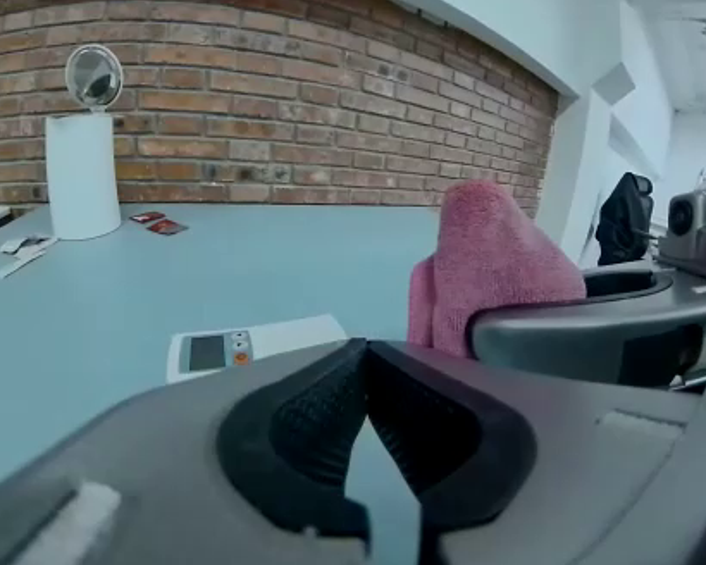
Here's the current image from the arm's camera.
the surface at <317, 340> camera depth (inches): 10.6
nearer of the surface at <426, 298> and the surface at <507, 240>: surface at <507, 240>
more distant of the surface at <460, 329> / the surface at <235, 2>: surface at <235, 2>
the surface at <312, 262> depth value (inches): 16.6
